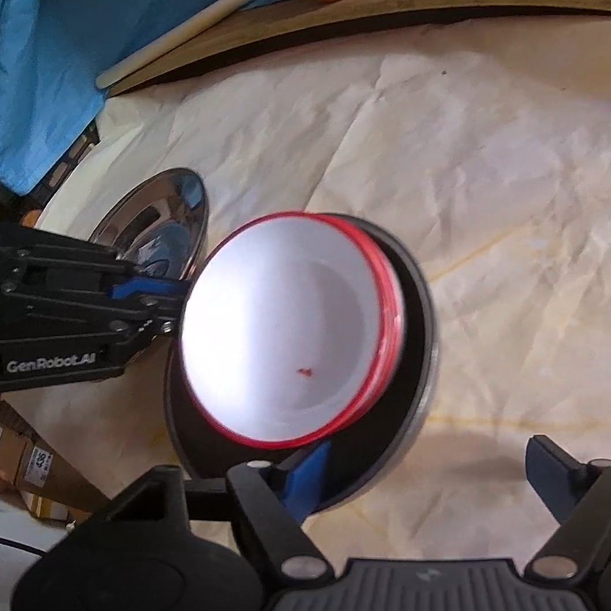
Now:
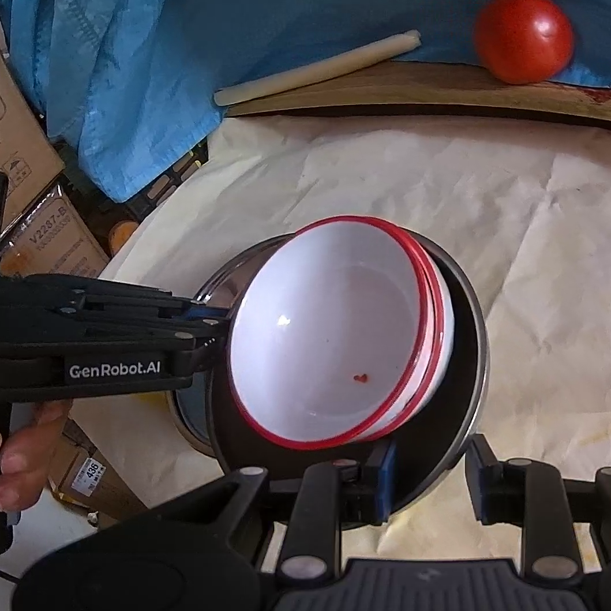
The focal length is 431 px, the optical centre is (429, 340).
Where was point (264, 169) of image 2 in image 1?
[143, 135]
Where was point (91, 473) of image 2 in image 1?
[40, 463]
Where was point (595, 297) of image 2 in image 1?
[412, 165]
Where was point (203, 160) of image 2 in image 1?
[96, 142]
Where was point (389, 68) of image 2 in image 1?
[235, 18]
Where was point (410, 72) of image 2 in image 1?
[251, 17]
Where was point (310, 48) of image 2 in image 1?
[171, 19]
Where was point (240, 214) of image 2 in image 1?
[123, 179]
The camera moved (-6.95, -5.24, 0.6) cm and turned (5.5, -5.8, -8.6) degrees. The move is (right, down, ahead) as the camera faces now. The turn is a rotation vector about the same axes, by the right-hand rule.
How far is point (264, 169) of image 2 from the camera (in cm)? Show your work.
Match in image 1: (143, 135)
Lens distortion: too large to triangulate
Depth ≈ 40.0 cm
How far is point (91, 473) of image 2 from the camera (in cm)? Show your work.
Match in image 1: (40, 463)
Lens distortion: too large to triangulate
Depth ≈ 45.3 cm
